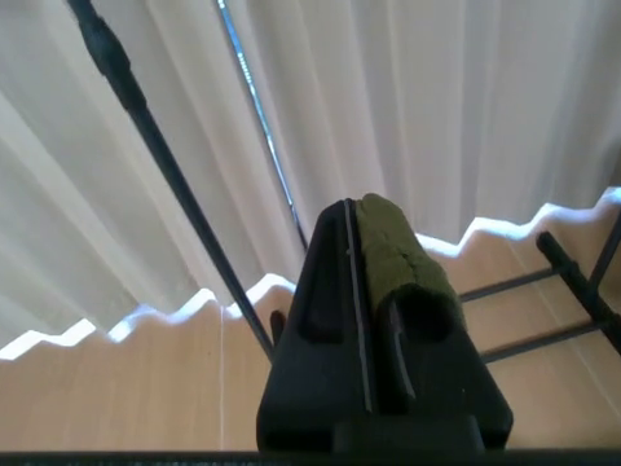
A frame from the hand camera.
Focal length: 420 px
* **the surface at [571, 288] distance from viewpoint:** 99.5 cm
* **the surface at [298, 121]-the surface at [119, 388] closer to camera:** the surface at [298, 121]
* **the surface at [528, 300] distance from viewpoint:** 100.3 cm
* **the surface at [259, 95] vs the surface at [527, 387] nearer:** the surface at [259, 95]
* **the surface at [26, 338] depth:** 119.4 cm
* **dist the surface at [298, 121] to the surface at [26, 338]:** 100.1 cm
* **the surface at [528, 300] to the surface at [259, 95] dist:** 78.7 cm
